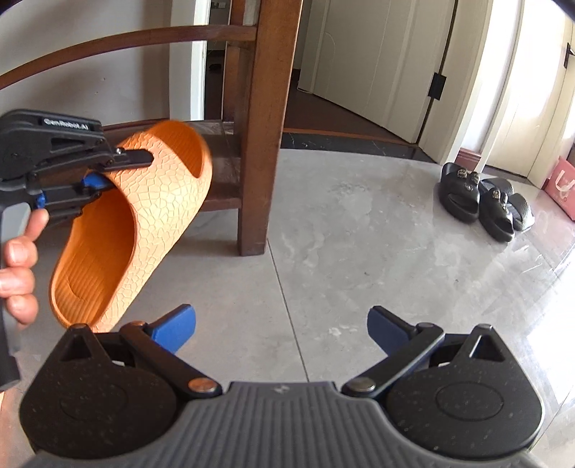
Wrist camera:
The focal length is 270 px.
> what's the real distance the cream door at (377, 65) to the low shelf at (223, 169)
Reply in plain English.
About 91.8 cm apart.
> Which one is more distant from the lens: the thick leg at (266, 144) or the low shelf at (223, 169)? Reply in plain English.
The low shelf sits farther back.
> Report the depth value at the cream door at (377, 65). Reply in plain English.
It's roughly 85.2 cm from the lens.
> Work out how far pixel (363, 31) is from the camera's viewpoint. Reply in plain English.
It's roughly 83.1 cm from the lens.
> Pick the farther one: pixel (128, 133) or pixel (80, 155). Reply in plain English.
Pixel (128, 133).
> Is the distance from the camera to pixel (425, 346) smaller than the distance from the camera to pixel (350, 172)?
yes
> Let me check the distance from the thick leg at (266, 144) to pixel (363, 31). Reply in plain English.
Straight line: 103.5 cm.
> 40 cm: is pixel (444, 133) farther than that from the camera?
yes
